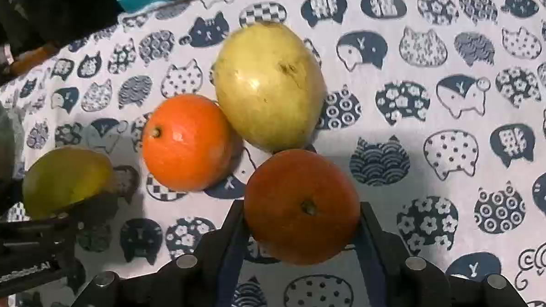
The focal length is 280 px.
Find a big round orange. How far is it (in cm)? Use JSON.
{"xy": [302, 207], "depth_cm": 9.3}
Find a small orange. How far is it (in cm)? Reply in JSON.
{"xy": [190, 142], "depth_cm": 15.2}
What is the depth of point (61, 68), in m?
0.242
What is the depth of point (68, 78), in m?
0.243
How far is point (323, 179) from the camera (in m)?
0.099
